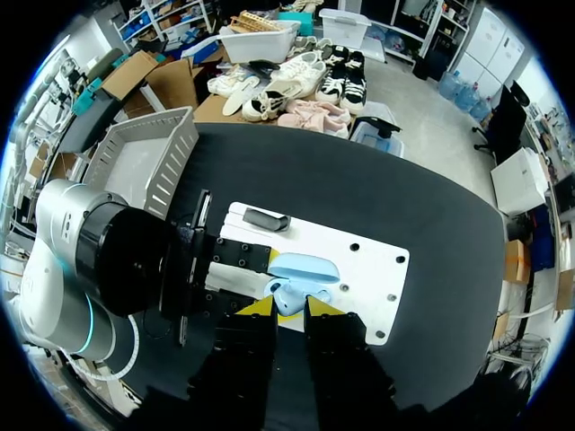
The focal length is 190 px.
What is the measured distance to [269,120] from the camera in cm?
63.5

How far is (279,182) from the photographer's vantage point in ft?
1.01

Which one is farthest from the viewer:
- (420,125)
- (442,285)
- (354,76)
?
(420,125)

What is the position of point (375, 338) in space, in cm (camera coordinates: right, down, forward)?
(12.9, 17.4, 23.1)

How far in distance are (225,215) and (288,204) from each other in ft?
0.34

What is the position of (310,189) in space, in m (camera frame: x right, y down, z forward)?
(0.031, -0.057, 0.301)

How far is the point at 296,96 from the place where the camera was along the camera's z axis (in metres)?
0.61

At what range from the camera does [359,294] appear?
9.83 inches

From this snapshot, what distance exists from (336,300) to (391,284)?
0.09 meters

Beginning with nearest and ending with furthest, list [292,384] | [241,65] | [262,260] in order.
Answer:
[262,260] < [292,384] < [241,65]

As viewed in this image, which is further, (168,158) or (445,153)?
(445,153)

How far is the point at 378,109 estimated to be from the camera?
1.26 metres

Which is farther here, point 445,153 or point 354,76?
point 445,153

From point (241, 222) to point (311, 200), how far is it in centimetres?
11.4

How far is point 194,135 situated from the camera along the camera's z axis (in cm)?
32.4

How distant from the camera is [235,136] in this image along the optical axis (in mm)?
338

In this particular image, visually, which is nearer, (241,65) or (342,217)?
(342,217)

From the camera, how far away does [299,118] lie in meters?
0.55

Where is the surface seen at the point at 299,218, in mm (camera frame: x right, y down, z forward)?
(13, -10, 290)

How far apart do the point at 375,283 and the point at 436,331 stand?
18.1 centimetres

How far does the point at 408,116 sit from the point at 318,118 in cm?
144.5

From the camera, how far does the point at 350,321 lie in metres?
0.08

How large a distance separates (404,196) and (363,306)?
0.669 feet
